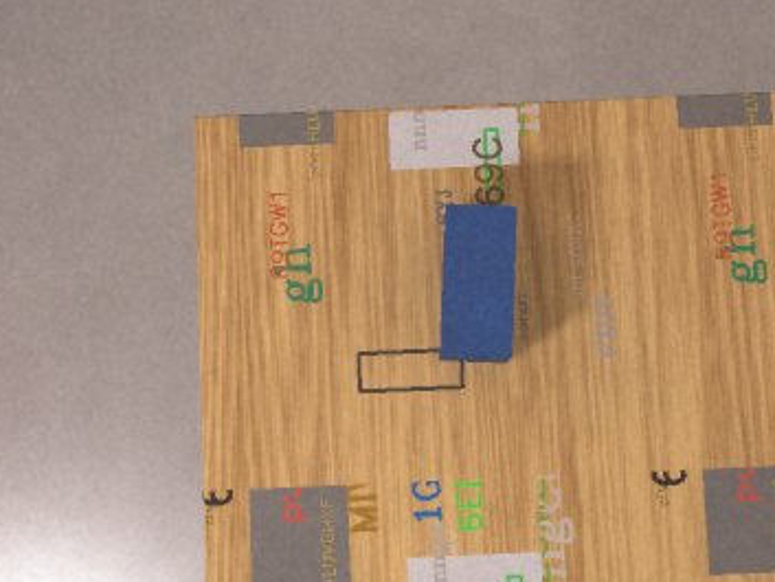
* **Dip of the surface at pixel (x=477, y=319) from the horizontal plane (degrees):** 0
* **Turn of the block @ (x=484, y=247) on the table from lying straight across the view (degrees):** 88
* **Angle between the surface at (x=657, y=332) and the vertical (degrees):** 90
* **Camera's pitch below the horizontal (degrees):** 82
